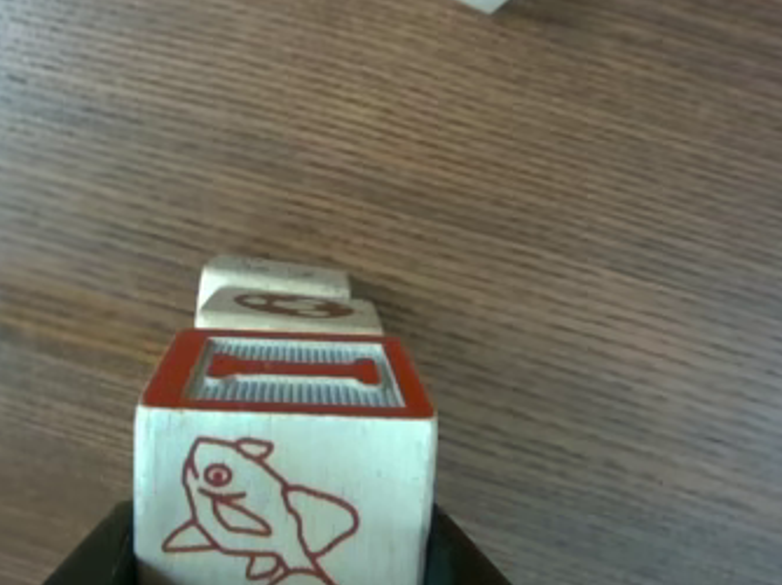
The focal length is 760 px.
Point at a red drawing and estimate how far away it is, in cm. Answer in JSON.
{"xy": [265, 520], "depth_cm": 8.3}
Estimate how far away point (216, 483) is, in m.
0.08
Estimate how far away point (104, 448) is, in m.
0.19
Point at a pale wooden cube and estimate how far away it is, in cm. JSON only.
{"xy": [284, 417], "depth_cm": 8.2}
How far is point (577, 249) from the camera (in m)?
0.18
